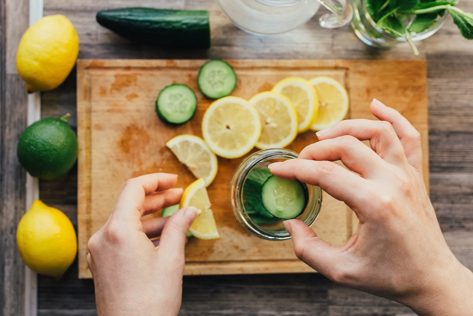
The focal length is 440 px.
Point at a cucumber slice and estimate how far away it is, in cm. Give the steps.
Pixel: (284, 197)
Endpoints: (261, 190), (306, 204)
Apparent size = sqrt((306 - 261)^2 + (204 - 190)^2) = 47 px
True size ≈ 4.0 cm
Depth = focal length * true size / apparent size = 440 * 4.0 / 47 = 37.4 cm
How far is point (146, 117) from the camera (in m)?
0.471
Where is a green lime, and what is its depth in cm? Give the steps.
Pixel: (48, 148)
Endpoints: (31, 175), (69, 114)
Apparent size = sqrt((69 - 31)^2 + (175 - 114)^2) = 72 px
True size ≈ 7.1 cm
Depth = focal length * true size / apparent size = 440 * 7.1 / 72 = 43.4 cm
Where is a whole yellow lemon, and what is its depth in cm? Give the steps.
Pixel: (47, 239)
Endpoints: (34, 201), (58, 278)
Apparent size = sqrt((58 - 34)^2 + (278 - 201)^2) = 81 px
True size ≈ 8.2 cm
Depth = focal length * true size / apparent size = 440 * 8.2 / 81 = 44.5 cm
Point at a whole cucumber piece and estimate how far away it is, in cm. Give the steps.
Pixel: (159, 26)
Endpoints: (96, 18), (209, 32)
Apparent size = sqrt((209 - 96)^2 + (32 - 18)^2) = 114 px
True size ≈ 12.0 cm
Depth = focal length * true size / apparent size = 440 * 12.0 / 114 = 46.3 cm
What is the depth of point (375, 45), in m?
0.493
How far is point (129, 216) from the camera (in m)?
0.372
